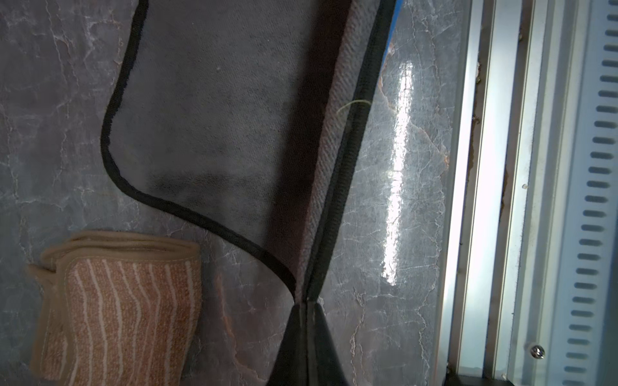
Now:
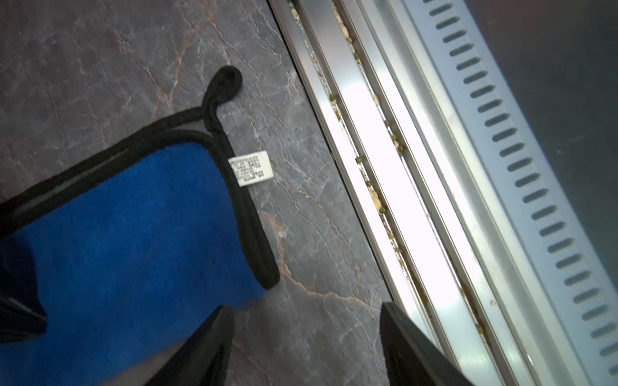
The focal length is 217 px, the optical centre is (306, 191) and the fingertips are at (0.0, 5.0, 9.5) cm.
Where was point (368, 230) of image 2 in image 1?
[461, 86]
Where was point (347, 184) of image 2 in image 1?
[464, 39]
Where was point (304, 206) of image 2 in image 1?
[420, 37]
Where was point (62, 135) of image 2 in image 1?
out of view
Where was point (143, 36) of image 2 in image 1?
out of view
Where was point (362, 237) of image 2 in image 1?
[453, 87]
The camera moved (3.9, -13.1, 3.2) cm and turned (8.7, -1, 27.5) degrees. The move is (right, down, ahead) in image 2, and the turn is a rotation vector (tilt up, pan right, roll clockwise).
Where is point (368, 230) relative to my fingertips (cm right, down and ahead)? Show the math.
Same point in image 1: (461, 86)
Lens distortion: small
With the camera's turn undone = (461, 86) rotated by (-8.7, 1, -27.5) degrees = (400, 67)
Disparity in y = 67 − 230 = -163 px
Pixels from centre = 67 − 191 = -124 px
Depth = (focal length × move down − pixels from centre × move ahead) ÷ disparity = (217 × (-13.1) − (-124) × 3.2) ÷ (-163) = (-2842.7 − (-396.8)) ÷ (-163) = -2445.9 ÷ (-163) = 15.0 cm
Right of the camera ≈ 4.3 cm
Down from the camera ≈ 2.5 cm
From the fingertips = (right, down, depth) − fingertips = (4.3, 2.5, 15.0) − (0.0, 5.0, 9.5) = (4.3, -2.5, 5.5) cm
Would the fingertips close on that exact spot? no
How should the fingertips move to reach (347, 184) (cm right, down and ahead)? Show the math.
Same point in image 1: (464, 39)
Lens distortion: small
With the camera's turn undone = (464, 39) rotated by (-8.7, 1, -27.5) degrees = (380, 33)
Disparity in y = 33 − 184 = -151 px
Pixels from centre = 33 − 191 = -158 px
Depth = (focal length × move down − pixels from centre × move ahead) ÷ disparity = (217 × (-13.1) − (-158) × 3.2) ÷ (-151) = (-2842.7 − (-505.6)) ÷ (-151) = -2337.1 ÷ (-151) = 15.5 cm
Right of the camera = (x − centre x) × depth ÷ focal length = (347 − 306) × 15.5 ÷ 217 = 2.9 cm
Down from the camera = (y − centre y) × depth ÷ focal length = (184 − 191) × 15.5 ÷ 217 = -0.5 cm
From the fingertips = (right, down, depth) − fingertips = (2.9, -0.5, 15.5) − (0.0, 5.0, 9.5) = (2.9, -5.5, 6.0) cm
Would the fingertips close on that exact spot? no
